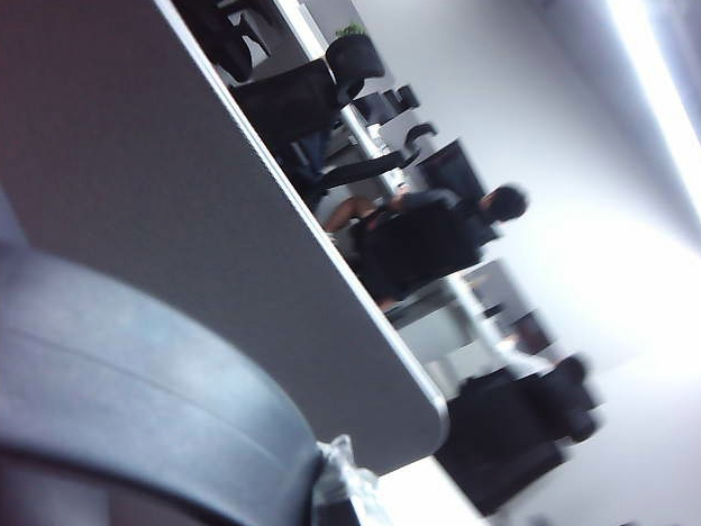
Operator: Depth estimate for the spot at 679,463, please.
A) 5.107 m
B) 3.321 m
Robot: B
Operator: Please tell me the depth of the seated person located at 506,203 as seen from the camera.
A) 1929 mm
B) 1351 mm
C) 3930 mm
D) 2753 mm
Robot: D
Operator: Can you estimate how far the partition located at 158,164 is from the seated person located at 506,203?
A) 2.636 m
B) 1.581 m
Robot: A
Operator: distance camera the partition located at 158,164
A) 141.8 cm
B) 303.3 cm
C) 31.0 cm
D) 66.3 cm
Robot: C
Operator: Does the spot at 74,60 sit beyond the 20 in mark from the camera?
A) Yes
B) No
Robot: B
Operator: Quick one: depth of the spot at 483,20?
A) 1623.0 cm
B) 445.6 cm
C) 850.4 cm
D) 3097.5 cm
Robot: B
